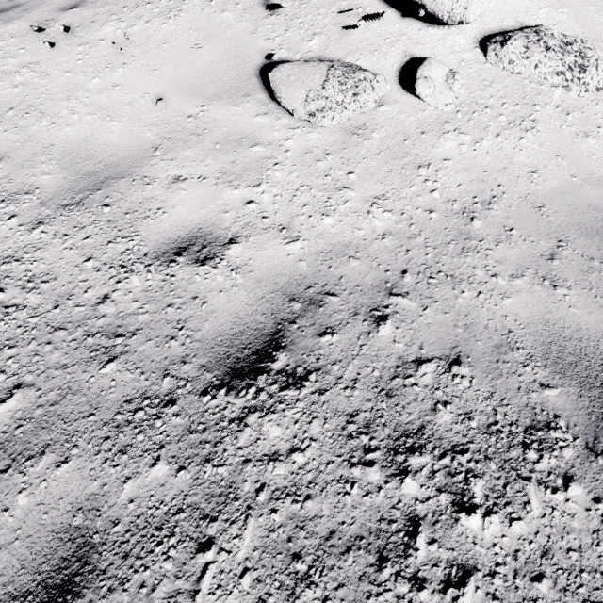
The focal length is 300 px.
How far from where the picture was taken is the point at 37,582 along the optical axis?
1.34 metres

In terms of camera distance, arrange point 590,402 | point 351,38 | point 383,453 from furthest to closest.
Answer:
point 351,38 → point 590,402 → point 383,453

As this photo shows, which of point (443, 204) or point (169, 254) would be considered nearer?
point (169, 254)

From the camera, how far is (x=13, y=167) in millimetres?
2691

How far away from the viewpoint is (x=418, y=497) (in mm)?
1468

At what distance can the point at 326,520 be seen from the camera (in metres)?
1.43

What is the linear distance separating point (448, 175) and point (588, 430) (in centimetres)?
215

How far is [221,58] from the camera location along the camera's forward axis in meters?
3.33

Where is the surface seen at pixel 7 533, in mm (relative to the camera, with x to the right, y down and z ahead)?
(-1405, 1108, 1438)

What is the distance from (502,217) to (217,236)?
237 cm

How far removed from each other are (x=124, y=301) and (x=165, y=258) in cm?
43

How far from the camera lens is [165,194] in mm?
2592

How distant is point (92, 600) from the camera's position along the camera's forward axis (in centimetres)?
130

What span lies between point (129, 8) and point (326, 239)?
403 cm

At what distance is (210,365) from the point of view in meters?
1.88

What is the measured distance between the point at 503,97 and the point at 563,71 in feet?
2.16

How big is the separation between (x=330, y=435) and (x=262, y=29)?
168 inches

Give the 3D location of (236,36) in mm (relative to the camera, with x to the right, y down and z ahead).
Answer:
(-744, -3012, 3424)

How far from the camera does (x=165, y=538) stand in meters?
1.41

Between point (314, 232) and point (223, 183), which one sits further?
point (223, 183)

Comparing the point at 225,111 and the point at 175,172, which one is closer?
the point at 175,172

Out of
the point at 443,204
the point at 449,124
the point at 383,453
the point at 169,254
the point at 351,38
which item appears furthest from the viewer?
the point at 351,38

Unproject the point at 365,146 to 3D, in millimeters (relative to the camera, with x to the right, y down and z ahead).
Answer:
(608, -1481, 2881)
